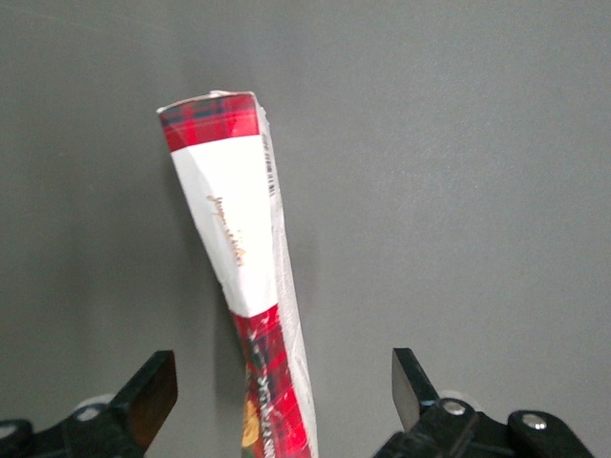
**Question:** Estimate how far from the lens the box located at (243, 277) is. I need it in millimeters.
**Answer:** 157 mm

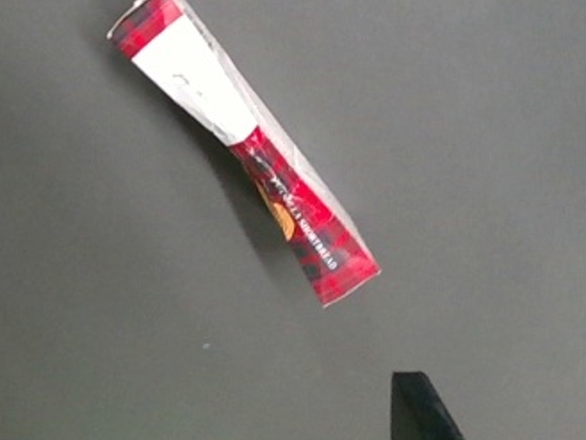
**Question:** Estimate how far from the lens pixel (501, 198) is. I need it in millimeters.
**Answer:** 532 mm

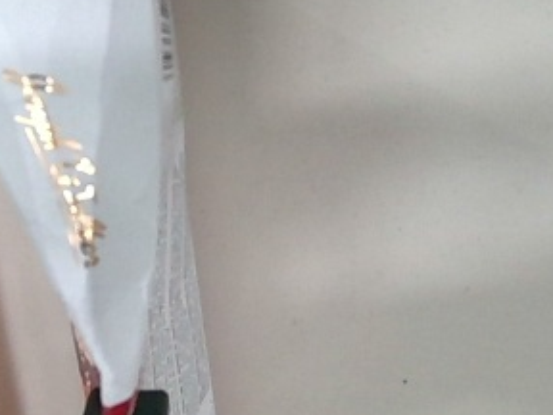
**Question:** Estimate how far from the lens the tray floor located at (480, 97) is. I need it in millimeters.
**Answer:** 239 mm

